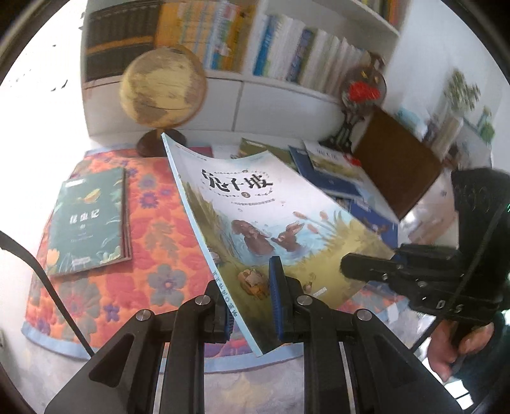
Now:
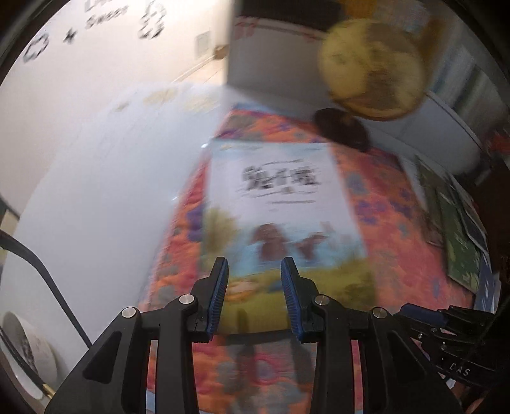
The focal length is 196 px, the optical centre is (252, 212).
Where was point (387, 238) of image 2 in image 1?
[165, 214]
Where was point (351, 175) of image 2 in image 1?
[144, 178]
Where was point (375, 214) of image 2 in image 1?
[157, 199]
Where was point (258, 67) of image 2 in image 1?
[103, 116]
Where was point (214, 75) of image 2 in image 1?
hidden
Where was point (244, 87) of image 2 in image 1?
[99, 134]
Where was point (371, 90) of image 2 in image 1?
[140, 111]
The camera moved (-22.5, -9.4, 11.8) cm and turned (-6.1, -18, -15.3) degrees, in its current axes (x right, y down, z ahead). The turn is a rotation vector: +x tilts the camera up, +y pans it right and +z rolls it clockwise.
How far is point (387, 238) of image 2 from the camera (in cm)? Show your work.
Match in image 1: (165, 214)
Lens distortion: too large to triangulate
Depth ≈ 22.4 cm
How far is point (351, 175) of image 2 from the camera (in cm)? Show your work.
Match in image 1: (144, 178)
Lens distortion: too large to triangulate
Depth ≈ 27.1 cm
